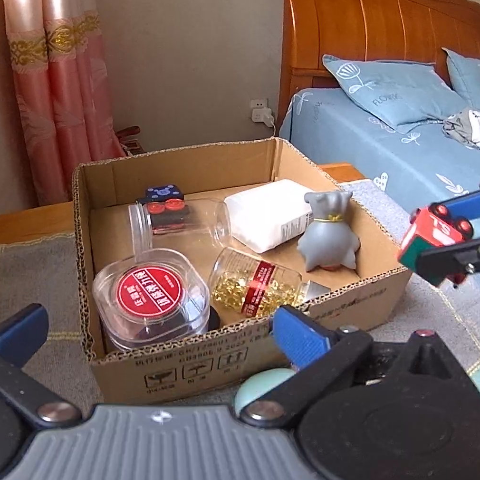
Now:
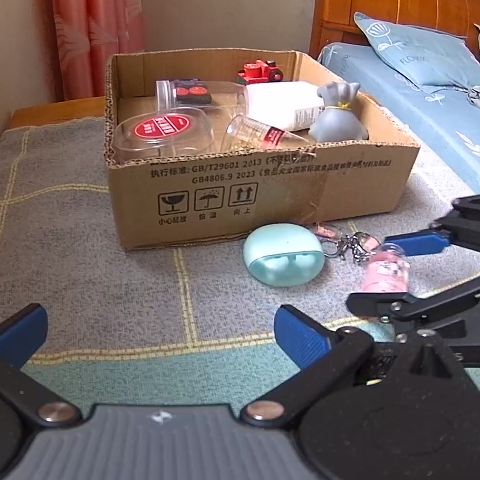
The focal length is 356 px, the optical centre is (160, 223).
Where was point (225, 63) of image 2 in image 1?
[201, 163]
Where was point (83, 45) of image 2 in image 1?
[48, 129]
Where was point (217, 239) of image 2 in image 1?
[208, 391]
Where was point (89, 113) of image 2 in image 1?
[60, 227]
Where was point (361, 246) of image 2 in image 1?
hidden
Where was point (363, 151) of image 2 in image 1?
[358, 292]
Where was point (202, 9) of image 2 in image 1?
[168, 66]
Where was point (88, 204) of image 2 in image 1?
[70, 356]
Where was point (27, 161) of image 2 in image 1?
[0, 296]
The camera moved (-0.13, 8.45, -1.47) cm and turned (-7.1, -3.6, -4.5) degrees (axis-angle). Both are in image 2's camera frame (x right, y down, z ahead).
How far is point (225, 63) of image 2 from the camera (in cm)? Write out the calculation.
Match in image 1: (201, 163)
Lens distortion: too large to triangulate
Depth ≈ 41.1 cm
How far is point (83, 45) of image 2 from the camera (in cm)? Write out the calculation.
Match in image 1: (48, 129)
Lens distortion: too large to triangulate
Depth ≈ 64.6 cm
